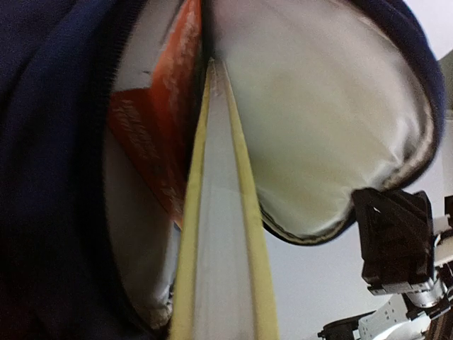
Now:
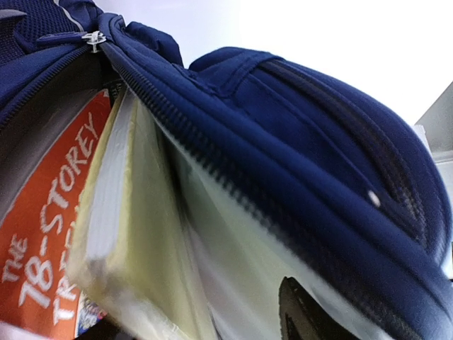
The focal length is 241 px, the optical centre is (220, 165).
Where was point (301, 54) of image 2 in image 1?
out of view
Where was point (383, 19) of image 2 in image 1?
out of view
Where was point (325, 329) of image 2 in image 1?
on the gripper
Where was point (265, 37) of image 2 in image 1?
out of view
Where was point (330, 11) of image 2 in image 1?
out of view
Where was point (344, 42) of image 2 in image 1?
out of view
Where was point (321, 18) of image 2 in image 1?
out of view
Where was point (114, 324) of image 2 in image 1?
on the gripper
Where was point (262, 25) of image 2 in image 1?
out of view
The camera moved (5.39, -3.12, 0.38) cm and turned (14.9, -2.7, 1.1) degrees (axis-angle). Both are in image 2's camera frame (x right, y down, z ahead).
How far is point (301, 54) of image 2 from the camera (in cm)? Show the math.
Match in image 1: out of view, so can't triangulate
Estimated depth ~ 43.9 cm
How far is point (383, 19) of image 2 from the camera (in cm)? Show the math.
Match in image 1: out of view, so can't triangulate
Estimated depth ~ 33.0 cm
